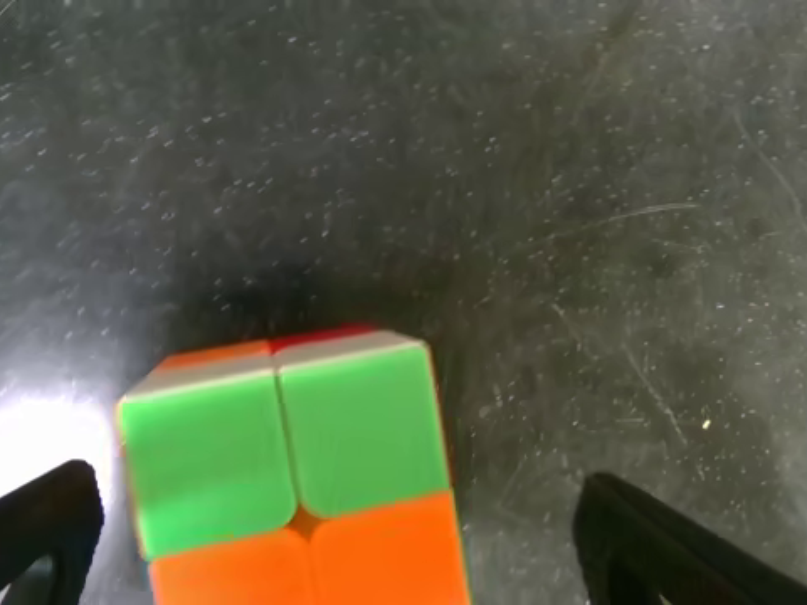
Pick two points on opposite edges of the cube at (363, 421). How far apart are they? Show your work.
True size ~ 2.6 cm
Endpoints: (288, 434), (436, 410)
Apparent size = sqrt((436 - 288)**2 + (434 - 410)**2) = 150 px
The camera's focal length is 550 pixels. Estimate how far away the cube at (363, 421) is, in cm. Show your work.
Distance from the camera = focal length * true size / apparent size = 550 * 2.6 / 150 = 9.5 cm
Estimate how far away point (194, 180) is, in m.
0.136
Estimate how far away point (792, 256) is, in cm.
15.4
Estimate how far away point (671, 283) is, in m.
0.150
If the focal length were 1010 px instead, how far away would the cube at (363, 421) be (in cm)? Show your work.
Distance from the camera = focal length * true size / apparent size = 1010 * 2.6 / 150 = 17.5 cm
